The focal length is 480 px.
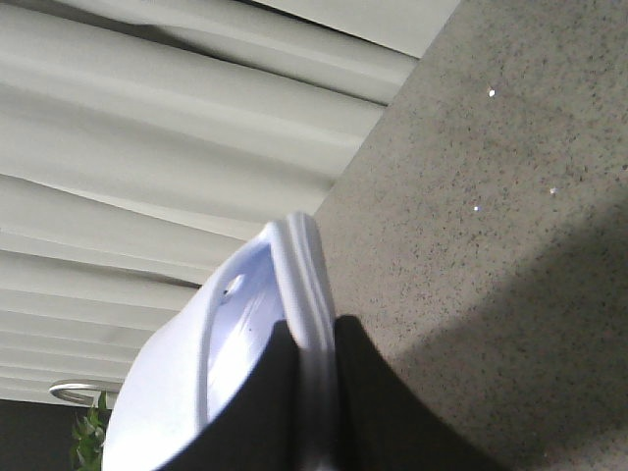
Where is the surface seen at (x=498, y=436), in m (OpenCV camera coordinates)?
(0.113, 0.132, 0.303)

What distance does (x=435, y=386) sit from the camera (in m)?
0.375

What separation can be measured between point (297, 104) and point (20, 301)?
82.8 centimetres

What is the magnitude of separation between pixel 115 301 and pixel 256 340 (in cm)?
98.2

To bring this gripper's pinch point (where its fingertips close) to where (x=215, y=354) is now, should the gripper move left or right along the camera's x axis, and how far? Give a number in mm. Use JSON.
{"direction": "left", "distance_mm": 33}

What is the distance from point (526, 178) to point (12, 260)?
3.168 ft

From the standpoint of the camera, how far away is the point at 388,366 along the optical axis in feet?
0.293

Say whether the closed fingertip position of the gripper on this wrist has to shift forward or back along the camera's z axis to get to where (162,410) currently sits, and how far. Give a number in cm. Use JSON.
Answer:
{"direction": "forward", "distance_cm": 2.2}

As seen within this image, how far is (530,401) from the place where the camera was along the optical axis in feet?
0.934

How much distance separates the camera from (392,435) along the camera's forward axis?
6.8 cm

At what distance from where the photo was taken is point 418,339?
41.3 cm

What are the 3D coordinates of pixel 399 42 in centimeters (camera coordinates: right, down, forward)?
(8.8, -19.7, 51.9)

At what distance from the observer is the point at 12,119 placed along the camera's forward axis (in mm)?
642

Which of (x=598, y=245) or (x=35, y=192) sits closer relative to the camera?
(x=598, y=245)

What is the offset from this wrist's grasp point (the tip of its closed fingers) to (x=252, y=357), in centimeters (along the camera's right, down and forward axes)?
(-2.0, 0.8, 2.6)

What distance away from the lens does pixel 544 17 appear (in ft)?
1.152

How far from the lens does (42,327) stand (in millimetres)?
1183

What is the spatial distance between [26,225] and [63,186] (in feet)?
0.382

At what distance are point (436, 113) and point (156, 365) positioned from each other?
1.293ft

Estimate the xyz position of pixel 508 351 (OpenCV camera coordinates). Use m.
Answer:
(0.123, 0.081, 0.310)

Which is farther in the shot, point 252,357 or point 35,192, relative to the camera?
point 35,192

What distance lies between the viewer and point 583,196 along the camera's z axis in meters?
0.281

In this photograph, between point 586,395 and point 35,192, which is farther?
point 35,192

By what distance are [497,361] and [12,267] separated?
952mm

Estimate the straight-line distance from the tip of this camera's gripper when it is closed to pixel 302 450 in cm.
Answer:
2.8

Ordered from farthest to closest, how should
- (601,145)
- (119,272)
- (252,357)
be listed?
(119,272), (601,145), (252,357)

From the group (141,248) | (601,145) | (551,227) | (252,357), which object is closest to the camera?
(252,357)
